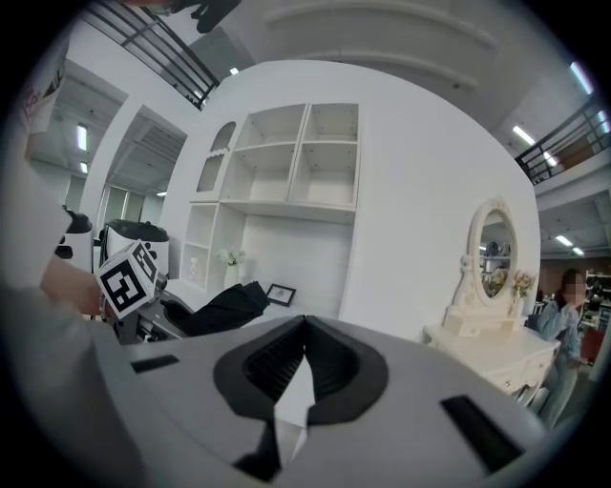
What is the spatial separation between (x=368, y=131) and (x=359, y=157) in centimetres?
49.6

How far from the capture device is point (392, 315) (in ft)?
2.182

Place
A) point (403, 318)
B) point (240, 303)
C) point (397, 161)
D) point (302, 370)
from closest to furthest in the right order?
point (240, 303) < point (302, 370) < point (403, 318) < point (397, 161)

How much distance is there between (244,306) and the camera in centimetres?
20.6

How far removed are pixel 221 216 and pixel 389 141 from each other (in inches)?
44.58

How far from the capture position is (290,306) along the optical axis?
73.0cm

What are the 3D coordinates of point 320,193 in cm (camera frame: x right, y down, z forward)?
(8.0, -30.6, 80.4)

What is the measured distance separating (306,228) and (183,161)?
173.4 cm

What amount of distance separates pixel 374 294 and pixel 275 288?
54.9 centimetres

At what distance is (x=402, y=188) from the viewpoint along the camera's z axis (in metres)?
0.698

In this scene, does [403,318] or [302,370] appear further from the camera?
[403,318]

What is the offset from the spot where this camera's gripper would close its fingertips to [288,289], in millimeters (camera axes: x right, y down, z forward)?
(-93, 196, 680)

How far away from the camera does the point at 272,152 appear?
2.291ft

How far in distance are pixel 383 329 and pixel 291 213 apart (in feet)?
2.655

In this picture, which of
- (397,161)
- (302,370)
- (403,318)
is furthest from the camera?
(397,161)

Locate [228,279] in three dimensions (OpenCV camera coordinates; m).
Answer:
(-0.419, 0.186, 0.706)

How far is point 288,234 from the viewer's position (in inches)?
33.07

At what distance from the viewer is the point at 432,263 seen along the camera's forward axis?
2.083 ft

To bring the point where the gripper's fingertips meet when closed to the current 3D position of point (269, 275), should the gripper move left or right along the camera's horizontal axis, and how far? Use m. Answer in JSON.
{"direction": "left", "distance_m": 0.217}

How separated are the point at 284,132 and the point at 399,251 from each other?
1076mm

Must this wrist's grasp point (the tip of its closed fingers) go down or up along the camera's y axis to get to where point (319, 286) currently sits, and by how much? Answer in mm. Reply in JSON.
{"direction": "down", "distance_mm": 174}

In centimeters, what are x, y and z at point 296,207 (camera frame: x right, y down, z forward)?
(-4.4, -16.5, 60.9)

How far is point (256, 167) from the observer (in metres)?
0.867

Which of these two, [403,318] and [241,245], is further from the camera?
[241,245]

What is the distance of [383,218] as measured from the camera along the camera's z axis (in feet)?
2.348

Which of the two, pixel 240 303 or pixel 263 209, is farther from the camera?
pixel 263 209

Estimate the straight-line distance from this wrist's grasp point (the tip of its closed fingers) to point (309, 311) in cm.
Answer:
67.3
